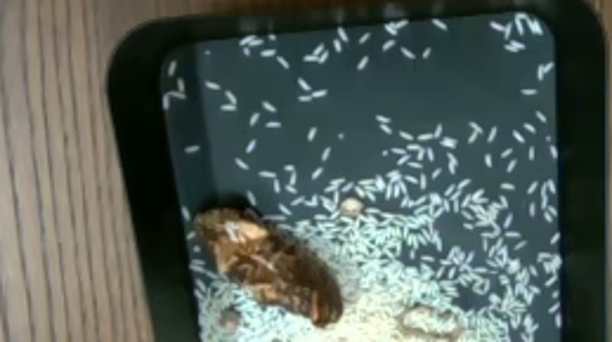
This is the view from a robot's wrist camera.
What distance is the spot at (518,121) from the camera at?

Approx. 12.7 in.

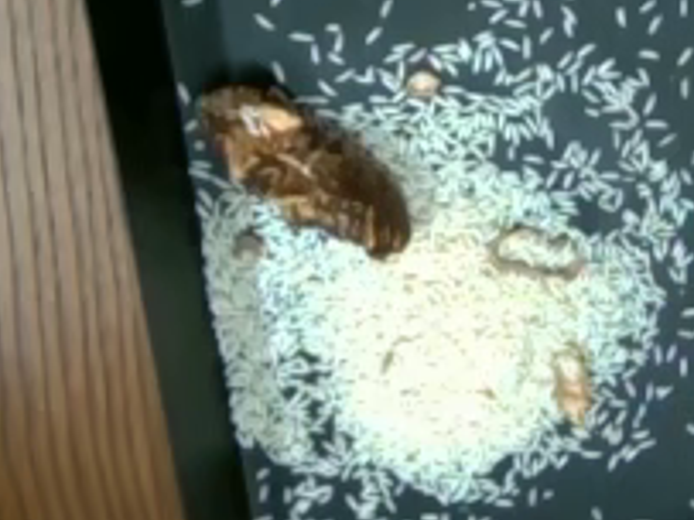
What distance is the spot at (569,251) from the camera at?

Approx. 13.8 in.

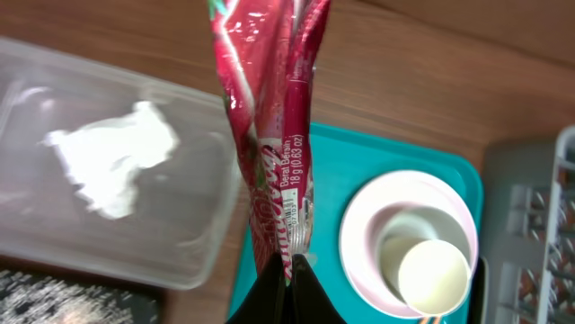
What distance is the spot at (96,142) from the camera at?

Approx. 12.0 in.

